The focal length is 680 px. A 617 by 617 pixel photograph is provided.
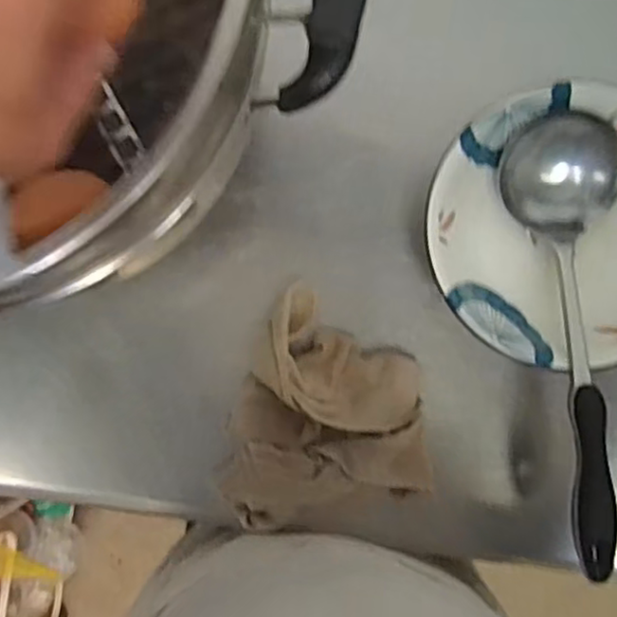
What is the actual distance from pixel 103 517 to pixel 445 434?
1014 mm

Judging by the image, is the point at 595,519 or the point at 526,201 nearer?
the point at 595,519

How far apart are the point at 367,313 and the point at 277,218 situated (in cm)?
10.9

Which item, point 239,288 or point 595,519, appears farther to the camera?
point 239,288

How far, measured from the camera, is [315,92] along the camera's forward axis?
34.0 centimetres

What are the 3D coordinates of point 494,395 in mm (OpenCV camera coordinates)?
(151, 71, 552)

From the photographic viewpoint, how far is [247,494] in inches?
20.53

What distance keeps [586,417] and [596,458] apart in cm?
2.7

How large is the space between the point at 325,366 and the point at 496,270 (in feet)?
0.502

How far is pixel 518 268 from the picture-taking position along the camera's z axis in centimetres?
52.9

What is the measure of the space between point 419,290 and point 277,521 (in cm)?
21.8

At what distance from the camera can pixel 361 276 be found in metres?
0.564

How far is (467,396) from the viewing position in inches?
22.07

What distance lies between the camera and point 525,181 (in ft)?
1.642

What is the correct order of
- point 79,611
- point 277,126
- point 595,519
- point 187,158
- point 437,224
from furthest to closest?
point 79,611, point 277,126, point 437,224, point 595,519, point 187,158

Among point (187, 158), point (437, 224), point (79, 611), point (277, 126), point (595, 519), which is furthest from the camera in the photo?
point (79, 611)

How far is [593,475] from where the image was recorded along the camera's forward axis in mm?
448

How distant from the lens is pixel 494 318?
504mm

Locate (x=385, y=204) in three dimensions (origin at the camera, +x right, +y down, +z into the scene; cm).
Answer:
(6.3, -8.6, 55.8)

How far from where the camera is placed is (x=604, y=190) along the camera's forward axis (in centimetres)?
50.7

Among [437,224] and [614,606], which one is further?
[614,606]

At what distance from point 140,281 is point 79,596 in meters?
0.986

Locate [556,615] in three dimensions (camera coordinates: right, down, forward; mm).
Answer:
(496, 614, 1366)
